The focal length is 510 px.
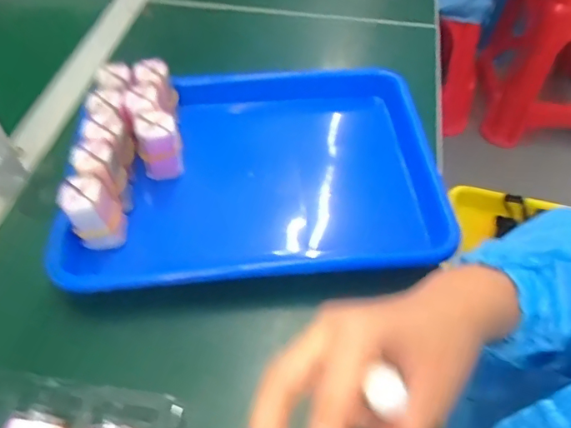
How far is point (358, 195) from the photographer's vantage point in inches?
18.54

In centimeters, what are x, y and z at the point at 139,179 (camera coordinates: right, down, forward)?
(-13.5, -3.2, 47.5)

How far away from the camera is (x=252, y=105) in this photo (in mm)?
537

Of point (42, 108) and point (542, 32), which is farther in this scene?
point (542, 32)

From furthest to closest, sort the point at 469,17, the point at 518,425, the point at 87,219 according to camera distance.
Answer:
1. the point at 469,17
2. the point at 87,219
3. the point at 518,425

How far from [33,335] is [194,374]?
143mm

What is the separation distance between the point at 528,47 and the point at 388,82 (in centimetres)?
134.0

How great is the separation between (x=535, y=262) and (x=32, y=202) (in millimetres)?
420

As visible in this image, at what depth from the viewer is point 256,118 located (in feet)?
1.739

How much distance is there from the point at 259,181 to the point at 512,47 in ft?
4.776

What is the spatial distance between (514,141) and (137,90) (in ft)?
4.261

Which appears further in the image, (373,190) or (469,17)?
(469,17)

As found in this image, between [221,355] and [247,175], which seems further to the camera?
[247,175]

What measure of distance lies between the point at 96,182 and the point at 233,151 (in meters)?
0.149

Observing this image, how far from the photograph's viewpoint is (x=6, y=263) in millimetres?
451

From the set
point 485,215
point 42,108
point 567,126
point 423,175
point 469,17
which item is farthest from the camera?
point 567,126

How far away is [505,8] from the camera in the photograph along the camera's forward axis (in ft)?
4.860

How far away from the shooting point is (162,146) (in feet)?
1.459

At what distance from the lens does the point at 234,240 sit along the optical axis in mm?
444

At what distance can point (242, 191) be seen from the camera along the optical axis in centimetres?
47.6

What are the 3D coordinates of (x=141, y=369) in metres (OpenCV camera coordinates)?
(-0.114, 0.123, 0.405)

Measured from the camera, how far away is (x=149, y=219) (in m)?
0.453

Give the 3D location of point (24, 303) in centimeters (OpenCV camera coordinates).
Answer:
(-22.2, 7.6, 43.6)
